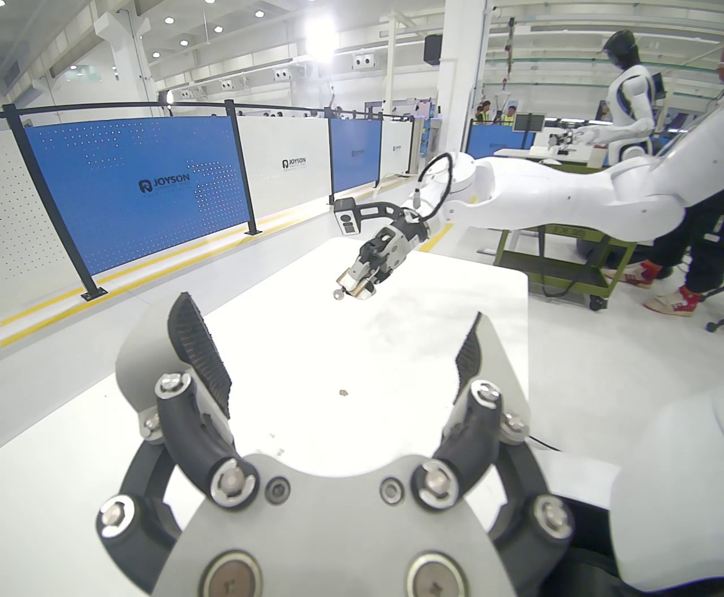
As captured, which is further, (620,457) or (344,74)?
(344,74)

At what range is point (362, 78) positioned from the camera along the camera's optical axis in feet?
16.591

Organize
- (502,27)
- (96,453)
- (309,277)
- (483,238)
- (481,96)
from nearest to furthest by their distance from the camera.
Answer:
1. (96,453)
2. (309,277)
3. (483,238)
4. (502,27)
5. (481,96)

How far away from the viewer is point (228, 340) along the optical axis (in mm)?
494

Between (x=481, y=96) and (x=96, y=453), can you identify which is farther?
(x=481, y=96)

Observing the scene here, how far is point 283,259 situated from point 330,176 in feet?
5.992

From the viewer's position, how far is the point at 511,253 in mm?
1839

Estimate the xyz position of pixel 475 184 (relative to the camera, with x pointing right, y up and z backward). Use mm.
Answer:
(211, 186, -422)

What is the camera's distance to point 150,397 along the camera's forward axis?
0.079 metres

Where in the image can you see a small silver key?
(337, 295)

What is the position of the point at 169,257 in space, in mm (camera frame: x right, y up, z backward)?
(-1464, 368, -2243)

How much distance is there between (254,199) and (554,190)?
2794mm

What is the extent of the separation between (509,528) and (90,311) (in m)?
2.340

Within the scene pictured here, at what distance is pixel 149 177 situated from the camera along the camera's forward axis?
185.9 cm

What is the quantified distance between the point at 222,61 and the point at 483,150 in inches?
188.18

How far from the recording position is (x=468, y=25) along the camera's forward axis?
12.188ft

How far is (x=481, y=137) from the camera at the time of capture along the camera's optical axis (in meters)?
4.555

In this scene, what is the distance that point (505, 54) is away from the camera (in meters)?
4.431
